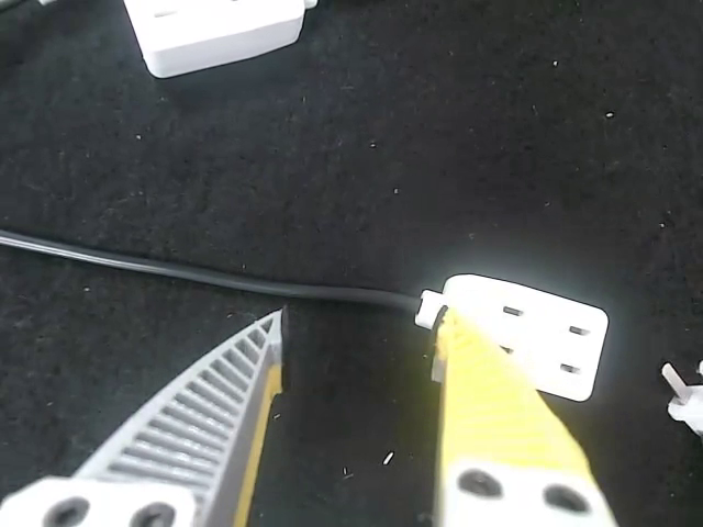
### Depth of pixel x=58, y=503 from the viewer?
Around 67 millimetres

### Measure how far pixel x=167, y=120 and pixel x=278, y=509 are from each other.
Around 127 millimetres

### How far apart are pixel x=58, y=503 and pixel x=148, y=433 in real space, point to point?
Around 18 millimetres

